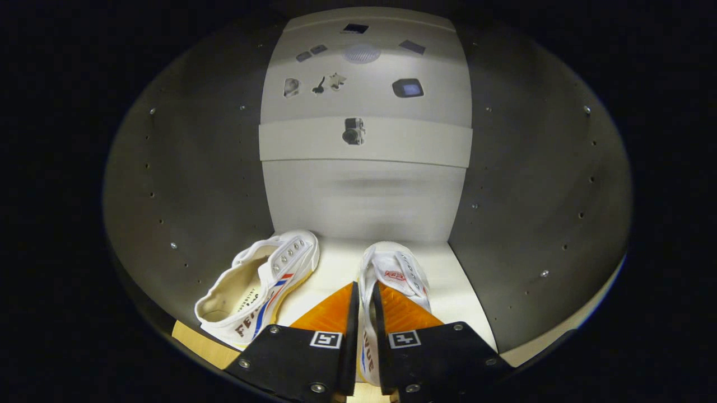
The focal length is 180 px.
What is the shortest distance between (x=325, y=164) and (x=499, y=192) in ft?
0.815

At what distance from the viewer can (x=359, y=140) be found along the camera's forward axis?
0.839 ft

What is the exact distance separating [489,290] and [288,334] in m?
0.217

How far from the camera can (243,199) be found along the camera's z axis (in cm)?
23.8

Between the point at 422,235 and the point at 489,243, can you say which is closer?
the point at 489,243

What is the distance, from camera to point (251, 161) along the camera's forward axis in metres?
0.247

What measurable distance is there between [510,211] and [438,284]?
149 mm

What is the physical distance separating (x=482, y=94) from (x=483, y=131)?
0.067 metres

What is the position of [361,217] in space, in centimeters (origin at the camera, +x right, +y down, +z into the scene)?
(-0.3, 1.7, 31.1)

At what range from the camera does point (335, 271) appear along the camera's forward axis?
9.87 inches

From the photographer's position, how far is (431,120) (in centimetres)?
23.4

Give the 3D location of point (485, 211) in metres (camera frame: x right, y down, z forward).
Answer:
(0.158, 0.004, 0.202)

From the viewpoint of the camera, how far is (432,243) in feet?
1.057

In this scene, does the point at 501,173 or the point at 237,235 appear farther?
the point at 237,235

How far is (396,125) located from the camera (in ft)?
0.795

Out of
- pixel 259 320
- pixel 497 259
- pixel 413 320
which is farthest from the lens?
pixel 497 259

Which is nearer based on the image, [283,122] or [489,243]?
[489,243]

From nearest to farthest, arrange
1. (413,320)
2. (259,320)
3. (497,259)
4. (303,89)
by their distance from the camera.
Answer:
(413,320) → (259,320) → (497,259) → (303,89)

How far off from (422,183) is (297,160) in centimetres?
20.2

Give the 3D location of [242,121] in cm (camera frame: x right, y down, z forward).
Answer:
(-18.0, -14.9, 20.0)

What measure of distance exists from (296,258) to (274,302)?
0.071 metres

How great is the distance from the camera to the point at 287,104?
233 mm

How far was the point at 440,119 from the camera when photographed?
9.09 inches
